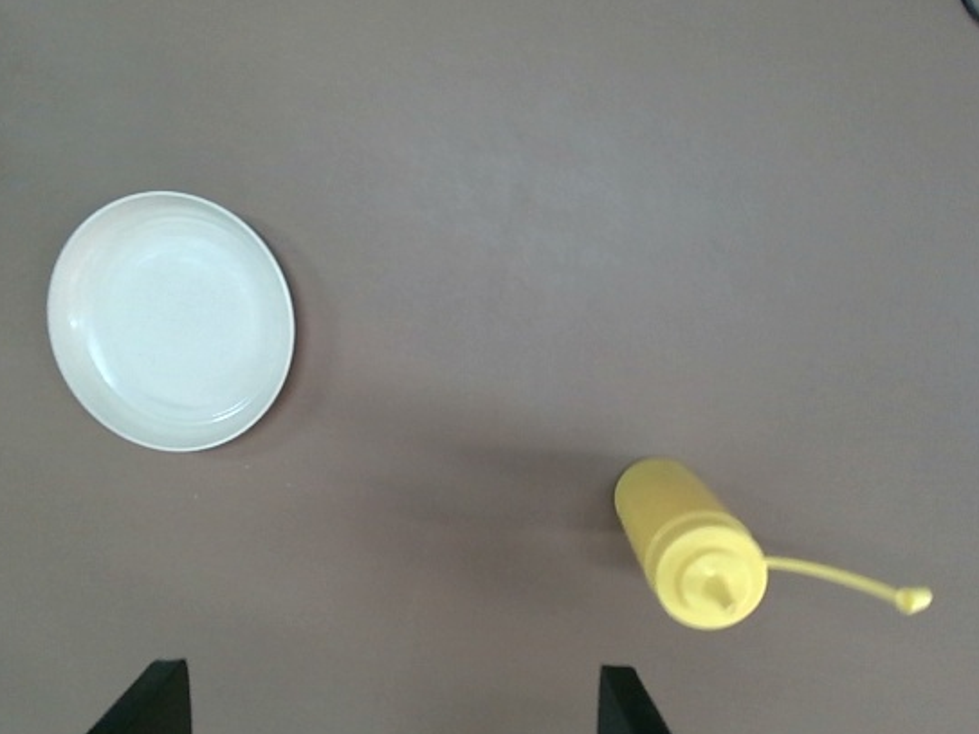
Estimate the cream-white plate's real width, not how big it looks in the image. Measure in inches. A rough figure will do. around 8 in
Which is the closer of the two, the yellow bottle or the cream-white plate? the yellow bottle
